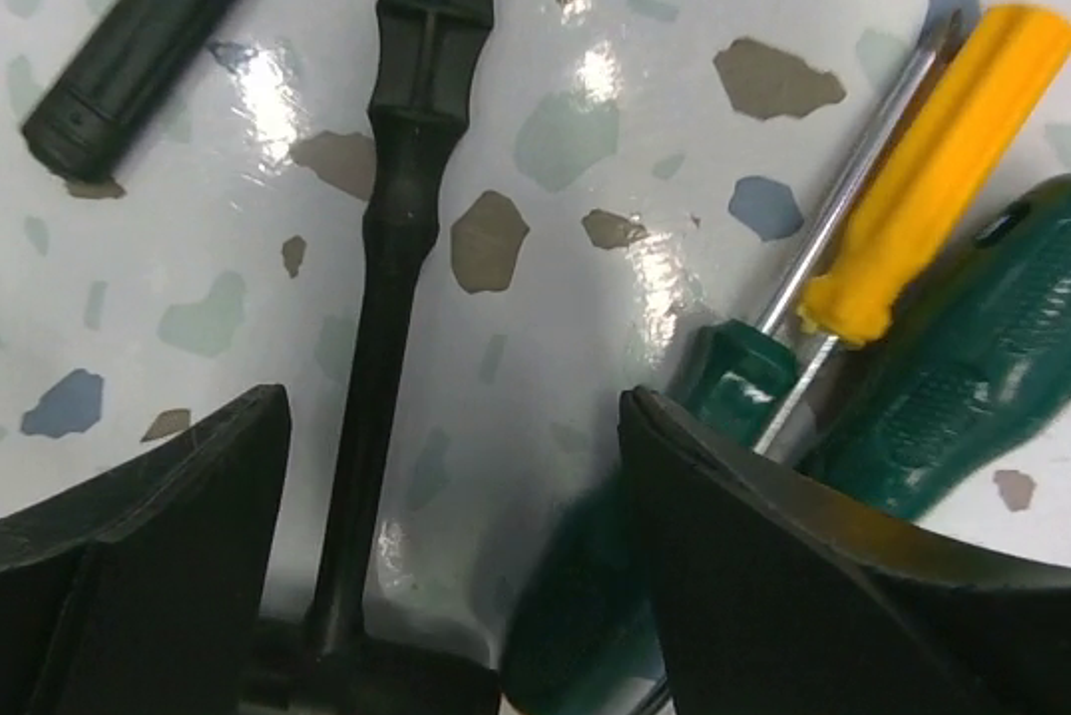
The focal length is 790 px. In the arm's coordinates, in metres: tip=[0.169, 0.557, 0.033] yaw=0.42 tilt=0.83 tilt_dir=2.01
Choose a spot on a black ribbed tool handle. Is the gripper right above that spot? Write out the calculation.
Black ribbed tool handle: at (138, 50)
Where the gripper would land: (453, 386)
Gap right in the picture ≈ -0.060 m
Gap up in the picture ≈ 0.069 m
Picture right, in the arm's axes = (cos(yaw), sin(yaw)) = (cos(0.42), sin(0.42)) = (0.913, 0.408)
Picture up, in the arm's axes = (-sin(yaw), cos(yaw)) = (-0.408, 0.913)
Move = gap right × picture right + gap up × picture up = -0.060 × (0.913, 0.408) + 0.069 × (-0.408, 0.913) = (-0.083, 0.039) m
New position = tip + move = (0.169, 0.557) + (-0.083, 0.039) = (0.086, 0.596) m
Distance to move = √((-0.083)² + 0.039²) = 0.092 m
Lined up (within 0.02 m)? 0.092 ≥ 0.02, so no
